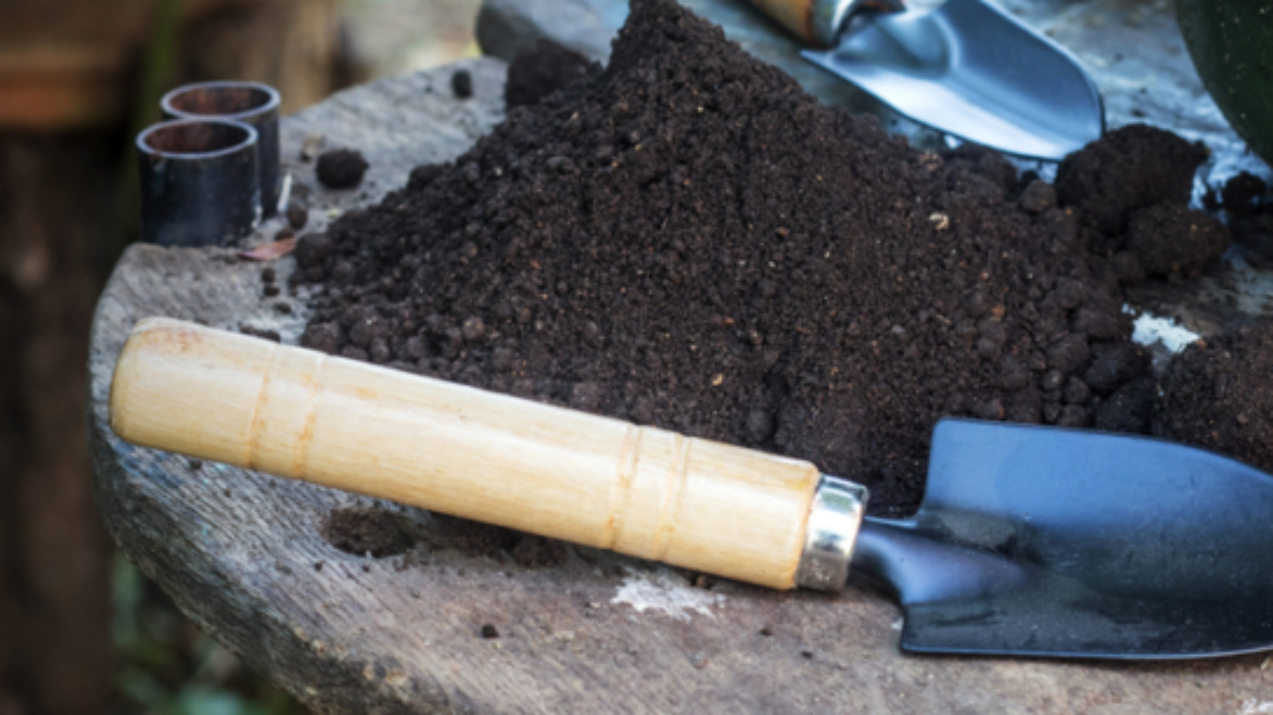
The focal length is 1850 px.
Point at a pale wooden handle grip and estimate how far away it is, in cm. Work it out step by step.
Location: (458, 452)
Endpoints: (115, 375), (802, 529)
Size in pixels = √((802 - 115)² + (529 - 375)²) = 704 px
Real size ≈ 13.6 cm
Distance = focal length · real size / size in pixels = 1850 · 13.6 / 704 = 35.7 cm
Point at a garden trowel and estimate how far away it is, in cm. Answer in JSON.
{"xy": [800, 524], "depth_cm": 36.7}
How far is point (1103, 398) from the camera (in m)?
0.443
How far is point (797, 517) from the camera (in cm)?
36.6
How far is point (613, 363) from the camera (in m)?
0.421
